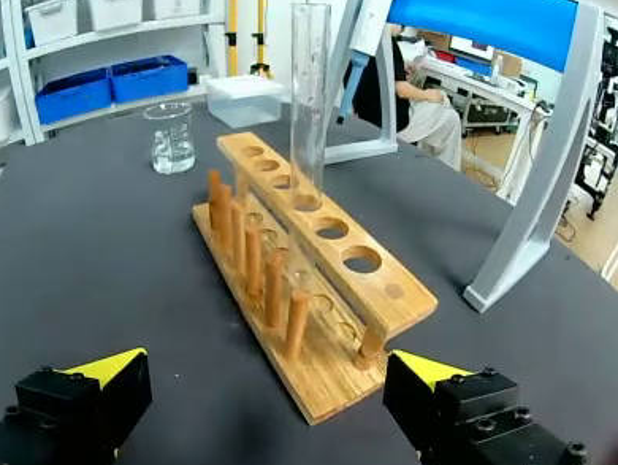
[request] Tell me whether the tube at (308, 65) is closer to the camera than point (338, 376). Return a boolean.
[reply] True
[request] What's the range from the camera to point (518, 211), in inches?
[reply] Somewhere near 9 inches.
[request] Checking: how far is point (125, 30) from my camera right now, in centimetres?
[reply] Point (125, 30) sits about 126 centimetres away.
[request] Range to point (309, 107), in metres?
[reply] I'd estimate 0.17 metres.
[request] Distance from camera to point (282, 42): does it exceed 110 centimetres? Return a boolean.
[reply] True
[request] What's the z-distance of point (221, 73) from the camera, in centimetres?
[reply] That's 207 centimetres.
